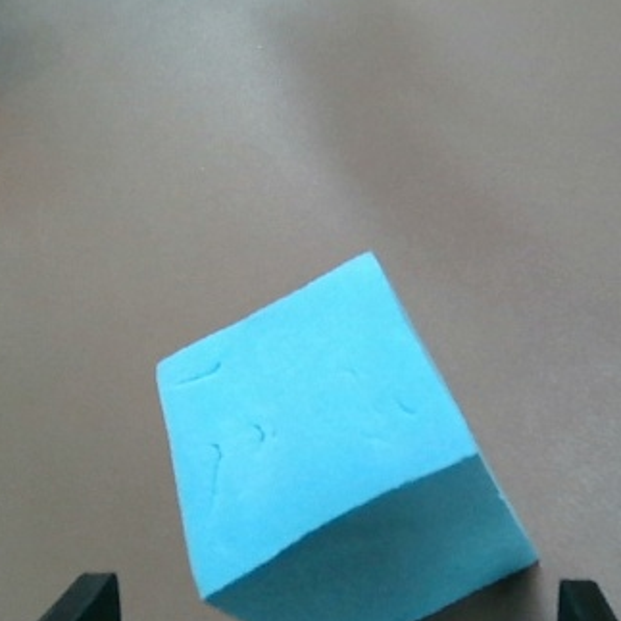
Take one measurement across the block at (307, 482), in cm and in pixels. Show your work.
Physical size ≈ 5.6 cm
Endpoints: (187, 545), (455, 405)
Apparent size = √((455 - 187)² + (545 - 405)²) = 302 px
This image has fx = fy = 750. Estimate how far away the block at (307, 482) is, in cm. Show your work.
Depth = focal length × physical size / apparent size = 750 × 5.6 / 302 = 13.9 cm
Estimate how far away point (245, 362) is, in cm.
16.0
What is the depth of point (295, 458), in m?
0.142
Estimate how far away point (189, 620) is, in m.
0.200
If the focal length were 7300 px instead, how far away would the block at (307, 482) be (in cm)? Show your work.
Depth = focal length × physical size / apparent size = 7300 × 5.6 / 302 = 135.4 cm
